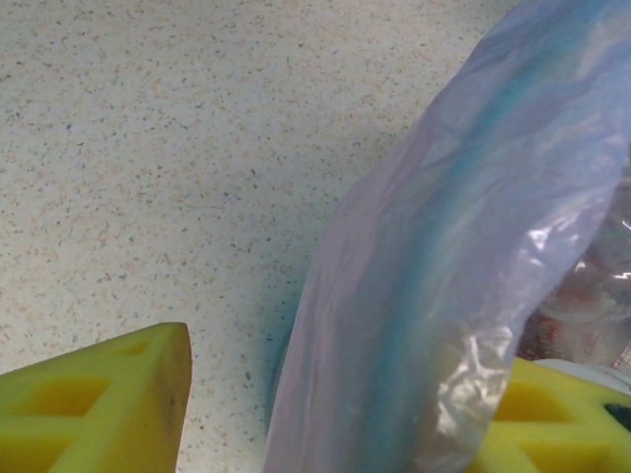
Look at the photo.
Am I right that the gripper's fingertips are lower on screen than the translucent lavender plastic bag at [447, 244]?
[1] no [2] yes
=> 2
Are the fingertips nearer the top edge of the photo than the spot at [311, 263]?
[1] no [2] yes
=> 1
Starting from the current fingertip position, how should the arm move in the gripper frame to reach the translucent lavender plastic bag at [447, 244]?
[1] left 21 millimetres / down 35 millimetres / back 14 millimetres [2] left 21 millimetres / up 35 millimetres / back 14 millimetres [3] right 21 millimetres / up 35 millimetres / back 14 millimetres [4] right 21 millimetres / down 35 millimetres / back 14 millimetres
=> 3
